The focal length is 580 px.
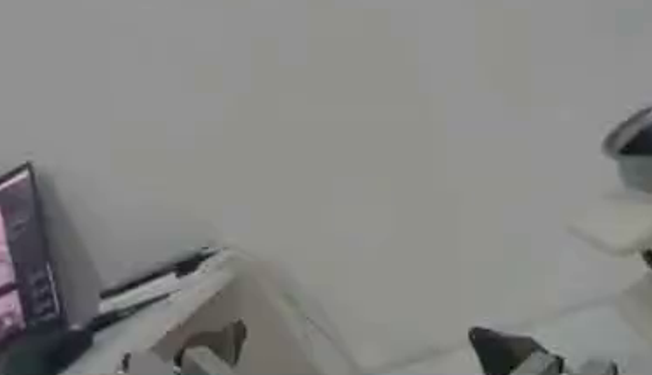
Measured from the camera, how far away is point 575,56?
634mm

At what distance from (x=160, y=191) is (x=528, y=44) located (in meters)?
0.511

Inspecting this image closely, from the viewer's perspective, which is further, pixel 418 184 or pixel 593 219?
pixel 418 184

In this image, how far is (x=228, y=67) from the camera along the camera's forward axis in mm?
755

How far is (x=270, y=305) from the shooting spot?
0.770m

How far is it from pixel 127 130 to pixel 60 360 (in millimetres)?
359

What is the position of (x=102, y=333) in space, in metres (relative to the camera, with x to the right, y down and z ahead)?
(-0.252, 0.165, 0.652)

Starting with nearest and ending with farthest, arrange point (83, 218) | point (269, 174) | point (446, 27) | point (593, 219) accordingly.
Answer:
point (593, 219)
point (446, 27)
point (269, 174)
point (83, 218)

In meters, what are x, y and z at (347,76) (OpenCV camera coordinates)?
(0.027, -0.136, 0.711)

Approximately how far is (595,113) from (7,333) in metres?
0.825

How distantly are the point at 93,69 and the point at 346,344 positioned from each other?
0.514 m

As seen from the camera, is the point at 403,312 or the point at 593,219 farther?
the point at 403,312

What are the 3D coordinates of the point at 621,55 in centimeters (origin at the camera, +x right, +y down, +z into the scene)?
(32.0, -14.3, 62.1)

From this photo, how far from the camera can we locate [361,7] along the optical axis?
0.696 m

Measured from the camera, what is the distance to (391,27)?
688 millimetres

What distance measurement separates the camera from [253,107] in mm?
752

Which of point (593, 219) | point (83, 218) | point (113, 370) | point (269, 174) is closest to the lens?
point (593, 219)

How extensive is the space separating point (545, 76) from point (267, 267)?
1.367 ft

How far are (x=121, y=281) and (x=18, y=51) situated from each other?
36.7cm

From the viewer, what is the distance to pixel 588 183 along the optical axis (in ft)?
2.119

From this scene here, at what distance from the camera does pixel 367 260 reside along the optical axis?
72.8 cm

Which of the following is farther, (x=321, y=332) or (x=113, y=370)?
(x=321, y=332)

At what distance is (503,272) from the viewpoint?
2.238 feet
